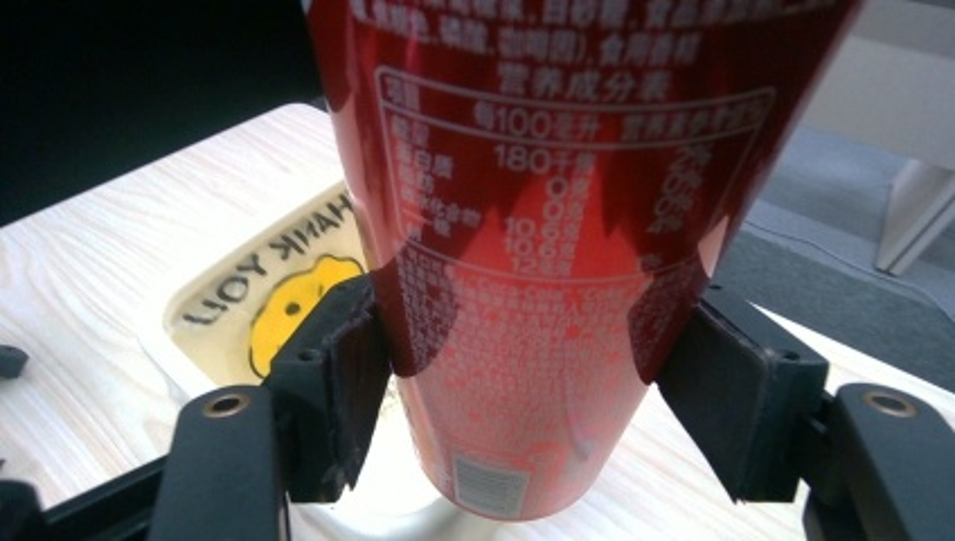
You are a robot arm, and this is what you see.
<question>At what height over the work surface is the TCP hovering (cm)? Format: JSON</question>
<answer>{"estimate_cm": 22}</answer>
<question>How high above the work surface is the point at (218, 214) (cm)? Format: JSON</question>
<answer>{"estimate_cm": 0}</answer>
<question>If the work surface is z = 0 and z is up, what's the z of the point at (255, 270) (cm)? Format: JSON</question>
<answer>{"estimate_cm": 13}</answer>
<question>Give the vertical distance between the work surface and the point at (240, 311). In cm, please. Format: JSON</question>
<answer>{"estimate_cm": 12}</answer>
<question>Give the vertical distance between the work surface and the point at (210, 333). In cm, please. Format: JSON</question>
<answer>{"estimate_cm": 12}</answer>
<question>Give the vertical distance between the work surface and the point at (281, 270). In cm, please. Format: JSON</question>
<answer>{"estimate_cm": 12}</answer>
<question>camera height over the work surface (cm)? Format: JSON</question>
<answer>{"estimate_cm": 30}</answer>
